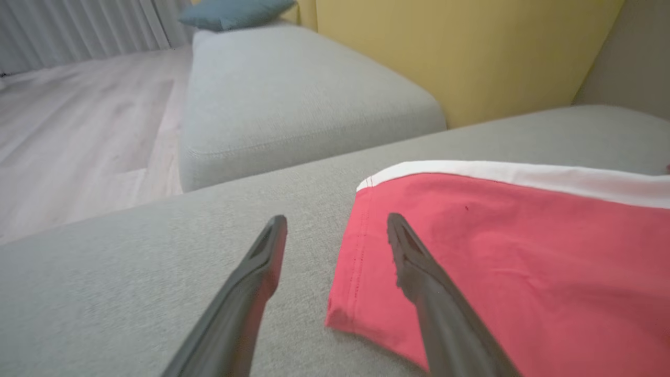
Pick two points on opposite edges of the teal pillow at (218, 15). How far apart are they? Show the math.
Physical size ≈ 52.6 cm
Opposite edges: (180, 15), (278, 15)
Size in the image = 278 − 180 = 98 px
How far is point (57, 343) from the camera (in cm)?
16.5
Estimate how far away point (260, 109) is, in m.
0.487
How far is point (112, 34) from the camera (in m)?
2.542
